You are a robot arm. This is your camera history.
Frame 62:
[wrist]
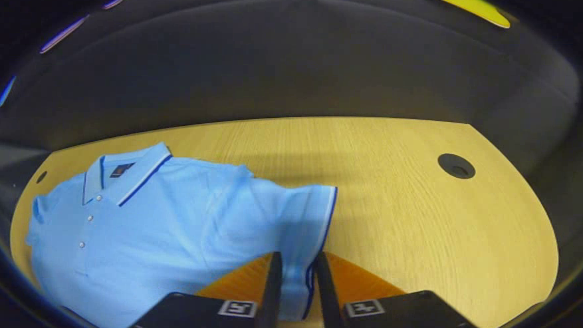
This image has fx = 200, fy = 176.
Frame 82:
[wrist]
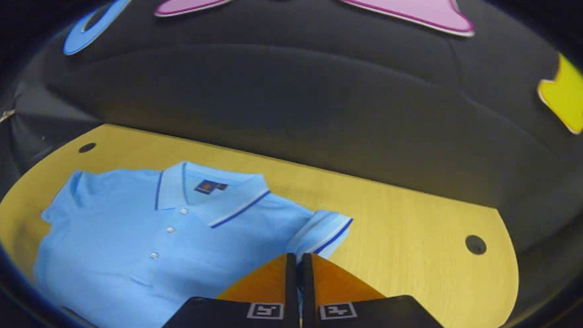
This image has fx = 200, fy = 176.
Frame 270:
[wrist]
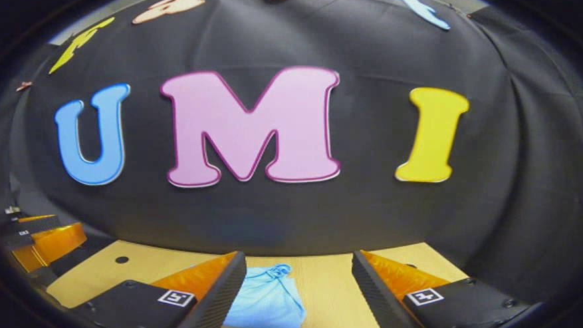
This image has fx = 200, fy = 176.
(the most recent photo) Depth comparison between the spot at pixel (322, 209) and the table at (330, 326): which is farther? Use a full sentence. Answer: Of the spot at pixel (322, 209) and the table at (330, 326), the more distant from the viewpoint is the spot at pixel (322, 209).
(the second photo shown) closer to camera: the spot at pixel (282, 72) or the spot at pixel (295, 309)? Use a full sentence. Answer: Comparing the spot at pixel (282, 72) with the spot at pixel (295, 309), the nearer to the camera is the spot at pixel (295, 309).
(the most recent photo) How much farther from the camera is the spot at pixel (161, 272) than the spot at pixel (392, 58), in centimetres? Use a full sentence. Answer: The depth of the spot at pixel (161, 272) minus the depth of the spot at pixel (392, 58) comes out to 10.1 cm.
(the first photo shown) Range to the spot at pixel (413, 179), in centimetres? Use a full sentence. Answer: From the lens, the spot at pixel (413, 179) is about 18.9 cm away.
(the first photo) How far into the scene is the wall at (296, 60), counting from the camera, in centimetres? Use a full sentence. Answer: The distance from the camera to the wall at (296, 60) is 22.7 cm.
